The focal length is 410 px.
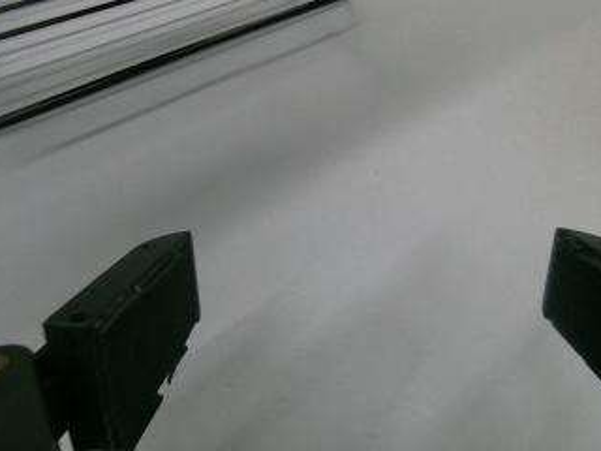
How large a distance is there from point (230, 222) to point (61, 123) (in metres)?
0.090

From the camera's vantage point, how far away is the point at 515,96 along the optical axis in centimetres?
18.9

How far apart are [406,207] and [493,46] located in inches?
4.98

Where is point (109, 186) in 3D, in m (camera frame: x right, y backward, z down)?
(-0.071, -0.158, -0.014)

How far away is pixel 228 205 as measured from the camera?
153 mm

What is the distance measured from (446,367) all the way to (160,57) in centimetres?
18.7

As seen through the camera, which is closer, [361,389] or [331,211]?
[361,389]

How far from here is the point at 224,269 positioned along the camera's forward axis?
5.43 inches

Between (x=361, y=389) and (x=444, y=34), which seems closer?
(x=361, y=389)

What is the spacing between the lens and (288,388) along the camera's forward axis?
116 millimetres

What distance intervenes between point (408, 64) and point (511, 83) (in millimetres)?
52

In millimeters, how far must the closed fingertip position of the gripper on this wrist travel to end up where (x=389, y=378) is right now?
38

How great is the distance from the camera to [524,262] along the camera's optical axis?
13.8 cm

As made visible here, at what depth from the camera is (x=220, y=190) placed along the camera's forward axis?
0.157m

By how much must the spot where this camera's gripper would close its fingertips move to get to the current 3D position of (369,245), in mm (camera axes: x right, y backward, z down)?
(7, -30, -1)

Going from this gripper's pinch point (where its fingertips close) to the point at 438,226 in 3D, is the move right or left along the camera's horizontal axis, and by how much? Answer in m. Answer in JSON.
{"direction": "right", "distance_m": 0.033}

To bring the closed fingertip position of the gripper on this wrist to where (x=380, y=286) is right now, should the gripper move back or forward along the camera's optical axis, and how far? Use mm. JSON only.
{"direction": "forward", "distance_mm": 21}

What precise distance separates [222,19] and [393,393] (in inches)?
8.02

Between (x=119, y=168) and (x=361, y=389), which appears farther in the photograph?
(x=119, y=168)

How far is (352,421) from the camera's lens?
0.111 metres

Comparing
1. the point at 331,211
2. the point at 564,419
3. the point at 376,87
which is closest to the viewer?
the point at 564,419

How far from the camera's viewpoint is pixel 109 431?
6.4cm

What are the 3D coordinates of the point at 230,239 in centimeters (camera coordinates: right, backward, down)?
(-2.4, -14.4, 0.5)

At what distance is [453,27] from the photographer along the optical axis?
222mm

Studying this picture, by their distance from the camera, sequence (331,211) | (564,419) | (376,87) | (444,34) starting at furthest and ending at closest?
1. (444,34)
2. (376,87)
3. (331,211)
4. (564,419)

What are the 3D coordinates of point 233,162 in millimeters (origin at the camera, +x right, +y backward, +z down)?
(-26, -165, -25)

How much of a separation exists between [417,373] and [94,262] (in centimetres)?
10.9
